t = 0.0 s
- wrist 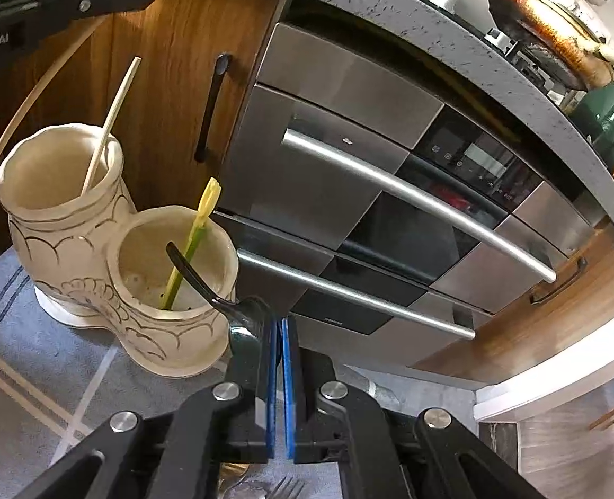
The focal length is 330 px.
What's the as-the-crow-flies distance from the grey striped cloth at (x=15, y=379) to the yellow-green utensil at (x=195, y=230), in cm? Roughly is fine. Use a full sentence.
The distance separating the grey striped cloth at (x=15, y=379) and the yellow-green utensil at (x=195, y=230) is roughly 21 centimetres.
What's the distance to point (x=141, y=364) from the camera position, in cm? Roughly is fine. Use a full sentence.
Point (x=141, y=364) is at a depth of 22 centimetres.
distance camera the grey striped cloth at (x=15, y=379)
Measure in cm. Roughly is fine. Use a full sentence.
Along the camera's viewing axis, the grey striped cloth at (x=15, y=379) is 17 centimetres out.
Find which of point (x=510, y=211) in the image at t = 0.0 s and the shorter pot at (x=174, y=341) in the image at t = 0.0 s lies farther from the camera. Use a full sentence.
Between point (x=510, y=211) in the image at t = 0.0 s and the shorter pot at (x=174, y=341) in the image at t = 0.0 s, the more distant from the lens is point (x=510, y=211) in the image at t = 0.0 s.
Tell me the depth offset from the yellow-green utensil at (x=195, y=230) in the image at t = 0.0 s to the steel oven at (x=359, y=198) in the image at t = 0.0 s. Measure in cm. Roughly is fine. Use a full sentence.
Relative to the camera, the steel oven at (x=359, y=198) in the image at t = 0.0 s is deeper than the yellow-green utensil at (x=195, y=230) in the image at t = 0.0 s by 23 centimetres.
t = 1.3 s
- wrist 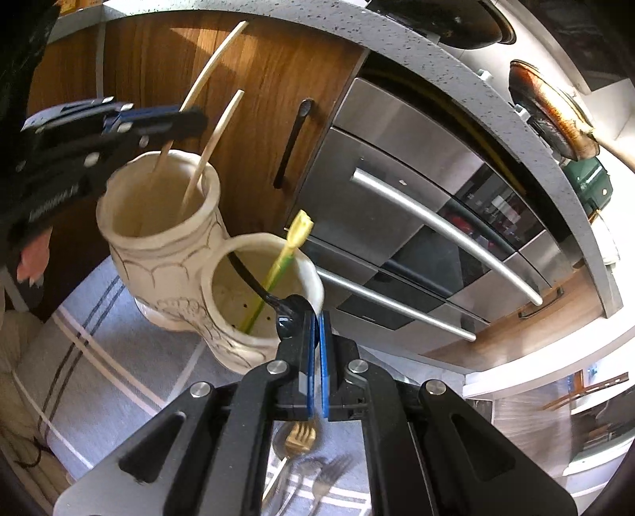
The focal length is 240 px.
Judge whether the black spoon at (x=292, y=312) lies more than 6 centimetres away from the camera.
Yes
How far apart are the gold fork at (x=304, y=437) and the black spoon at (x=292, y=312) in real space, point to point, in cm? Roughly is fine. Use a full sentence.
The black spoon at (x=292, y=312) lies at a distance from the gold fork at (x=304, y=437) of about 16 centimetres.
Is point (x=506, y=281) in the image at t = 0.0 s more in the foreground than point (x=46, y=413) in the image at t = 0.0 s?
No
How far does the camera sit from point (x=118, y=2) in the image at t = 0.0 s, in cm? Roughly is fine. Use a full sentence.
Relative to the camera, point (x=118, y=2) in the image at t = 0.0 s sits at a depth of 9 centimetres.
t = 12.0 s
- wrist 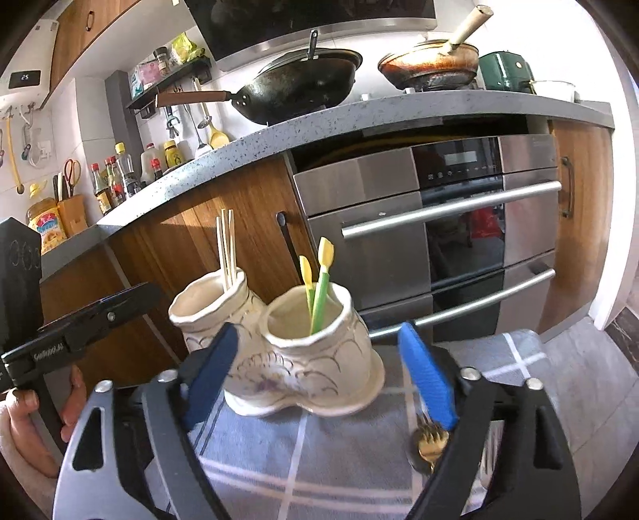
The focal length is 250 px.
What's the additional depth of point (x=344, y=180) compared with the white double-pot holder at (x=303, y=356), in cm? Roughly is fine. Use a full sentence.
The range offset of point (x=344, y=180) beyond the white double-pot holder at (x=303, y=356) is 20 centimetres.
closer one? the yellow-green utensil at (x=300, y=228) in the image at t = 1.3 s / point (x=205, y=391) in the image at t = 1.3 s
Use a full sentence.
Between the yellow-green utensil at (x=300, y=228) in the image at t = 1.3 s and point (x=205, y=391) in the image at t = 1.3 s, the one that comes first in depth is point (x=205, y=391) in the image at t = 1.3 s.
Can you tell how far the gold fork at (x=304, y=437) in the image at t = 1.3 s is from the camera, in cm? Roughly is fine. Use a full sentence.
The distance from the camera to the gold fork at (x=304, y=437) in the image at t = 1.3 s is 19 centimetres.
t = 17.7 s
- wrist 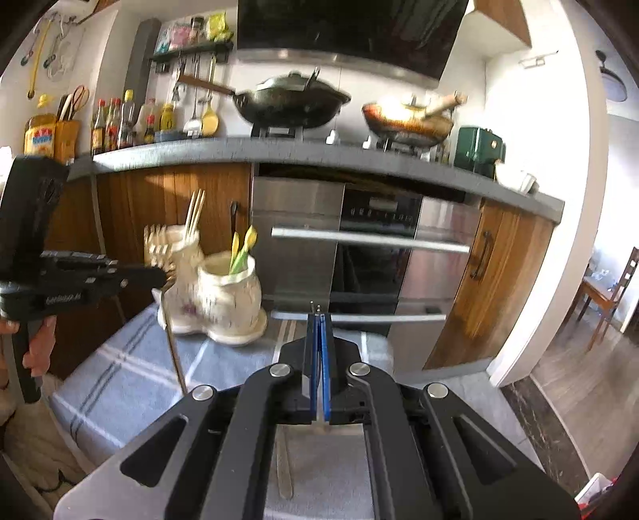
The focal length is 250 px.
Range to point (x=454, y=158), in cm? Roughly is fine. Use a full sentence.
From the look of it, point (x=454, y=158) is 96 centimetres from the camera.
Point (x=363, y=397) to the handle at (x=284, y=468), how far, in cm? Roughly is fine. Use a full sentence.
The distance separating point (x=363, y=397) and the handle at (x=284, y=468) is roughly 21 centimetres.
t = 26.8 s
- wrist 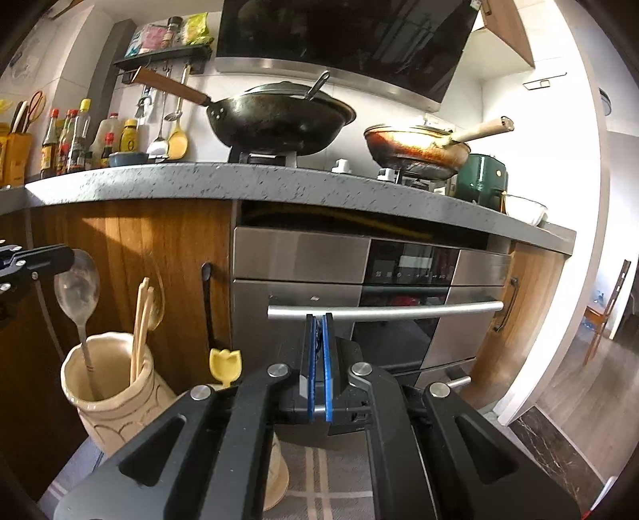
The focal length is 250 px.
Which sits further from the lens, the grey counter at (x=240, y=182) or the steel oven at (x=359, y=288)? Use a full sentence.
Of the steel oven at (x=359, y=288) and the grey counter at (x=240, y=182), the one with the larger depth is the steel oven.
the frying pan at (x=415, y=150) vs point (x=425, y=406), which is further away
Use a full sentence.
Depth comparison of the frying pan at (x=415, y=150) and point (x=425, y=406): the farther is the frying pan at (x=415, y=150).
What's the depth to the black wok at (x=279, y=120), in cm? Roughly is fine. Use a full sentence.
In this image, the depth of the black wok at (x=279, y=120) is roughly 43 centimetres.
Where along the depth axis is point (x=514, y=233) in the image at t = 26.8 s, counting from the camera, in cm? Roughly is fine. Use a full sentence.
From where the picture was taken, point (x=514, y=233) in the image at t = 26.8 s is about 39 centimetres away.
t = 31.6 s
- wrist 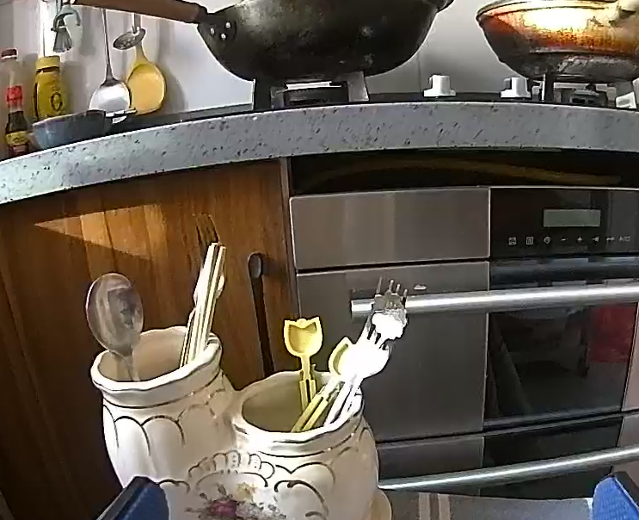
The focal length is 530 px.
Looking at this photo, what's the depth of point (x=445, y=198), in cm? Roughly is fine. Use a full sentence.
Along the camera's viewing axis, point (x=445, y=198) is 51 centimetres out.
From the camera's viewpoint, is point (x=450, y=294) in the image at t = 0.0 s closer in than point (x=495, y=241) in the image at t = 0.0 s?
No
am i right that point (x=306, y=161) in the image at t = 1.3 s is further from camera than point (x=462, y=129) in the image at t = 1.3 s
Yes
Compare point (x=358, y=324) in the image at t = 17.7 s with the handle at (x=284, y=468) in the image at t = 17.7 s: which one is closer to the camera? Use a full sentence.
Measured from the camera, the closer of point (x=358, y=324) in the image at t = 17.7 s and the handle at (x=284, y=468) in the image at t = 17.7 s is the handle at (x=284, y=468) in the image at t = 17.7 s.
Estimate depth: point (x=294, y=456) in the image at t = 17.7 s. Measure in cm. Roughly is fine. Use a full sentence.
The estimated depth of point (x=294, y=456) in the image at t = 17.7 s from the camera is 20 centimetres.
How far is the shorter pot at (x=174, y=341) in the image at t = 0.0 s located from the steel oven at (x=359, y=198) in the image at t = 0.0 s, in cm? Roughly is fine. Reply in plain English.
Straight-line distance, the shorter pot at (x=174, y=341) in the image at t = 0.0 s to the steel oven at (x=359, y=198) in the image at t = 0.0 s: 32 centimetres.
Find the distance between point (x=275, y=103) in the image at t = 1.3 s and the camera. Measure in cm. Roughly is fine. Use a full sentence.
The z-distance from the camera to point (x=275, y=103) in the image at t = 1.3 s is 27 centimetres.
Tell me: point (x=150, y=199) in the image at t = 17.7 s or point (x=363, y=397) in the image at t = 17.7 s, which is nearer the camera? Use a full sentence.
Of the two, point (x=150, y=199) in the image at t = 17.7 s and point (x=363, y=397) in the image at t = 17.7 s, the one nearest the camera is point (x=363, y=397) in the image at t = 17.7 s.
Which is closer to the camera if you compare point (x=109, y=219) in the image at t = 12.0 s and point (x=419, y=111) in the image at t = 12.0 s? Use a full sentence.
Between point (x=109, y=219) in the image at t = 12.0 s and point (x=419, y=111) in the image at t = 12.0 s, the one closer to the camera is point (x=419, y=111) in the image at t = 12.0 s.
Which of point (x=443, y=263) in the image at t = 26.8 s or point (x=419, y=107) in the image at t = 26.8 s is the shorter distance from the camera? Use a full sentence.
Of point (x=443, y=263) in the image at t = 26.8 s and point (x=419, y=107) in the image at t = 26.8 s, the shallower in depth is point (x=443, y=263) in the image at t = 26.8 s.
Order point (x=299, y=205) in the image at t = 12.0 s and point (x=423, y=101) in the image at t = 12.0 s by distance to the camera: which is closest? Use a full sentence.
Looking at point (x=299, y=205) in the image at t = 12.0 s and point (x=423, y=101) in the image at t = 12.0 s, the camera sits closer to point (x=423, y=101) in the image at t = 12.0 s.
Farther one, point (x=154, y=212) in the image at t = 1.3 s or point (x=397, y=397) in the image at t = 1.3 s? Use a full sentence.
Checking point (x=154, y=212) in the image at t = 1.3 s against point (x=397, y=397) in the image at t = 1.3 s, the farther from the camera turns out to be point (x=154, y=212) in the image at t = 1.3 s.
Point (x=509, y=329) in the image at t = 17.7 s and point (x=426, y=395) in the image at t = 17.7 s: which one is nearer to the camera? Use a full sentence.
Between point (x=509, y=329) in the image at t = 17.7 s and point (x=426, y=395) in the image at t = 17.7 s, the one more in the foreground is point (x=426, y=395) in the image at t = 17.7 s.
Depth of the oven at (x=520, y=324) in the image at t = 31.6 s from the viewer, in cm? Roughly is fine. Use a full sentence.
The oven at (x=520, y=324) in the image at t = 31.6 s is at a depth of 54 centimetres.
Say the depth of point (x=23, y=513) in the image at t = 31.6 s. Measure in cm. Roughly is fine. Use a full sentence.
The scene depth at point (x=23, y=513) in the image at t = 31.6 s is 61 centimetres.
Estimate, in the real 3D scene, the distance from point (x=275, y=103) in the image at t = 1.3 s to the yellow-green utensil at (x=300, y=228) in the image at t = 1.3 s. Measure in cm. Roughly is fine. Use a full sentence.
The 3D distance between point (x=275, y=103) in the image at t = 1.3 s and the yellow-green utensil at (x=300, y=228) in the image at t = 1.3 s comes to 22 centimetres.
